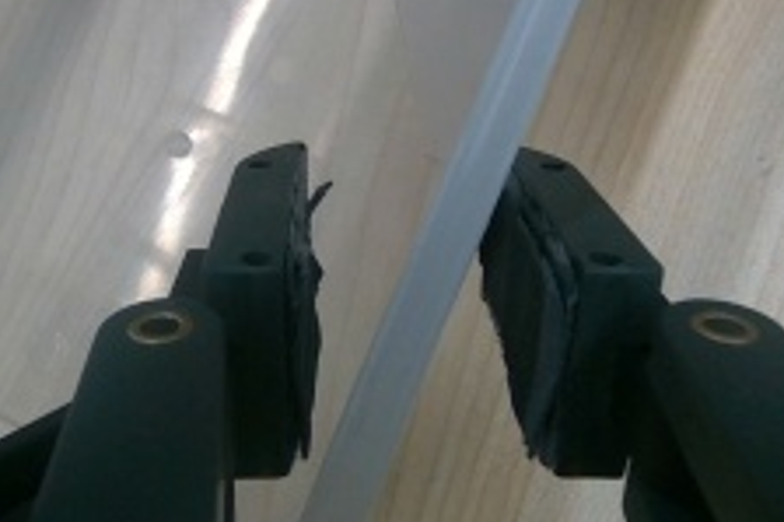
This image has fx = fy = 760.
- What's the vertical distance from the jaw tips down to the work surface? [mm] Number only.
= 52
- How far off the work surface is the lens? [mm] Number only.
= 163
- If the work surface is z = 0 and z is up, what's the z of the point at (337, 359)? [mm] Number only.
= 0
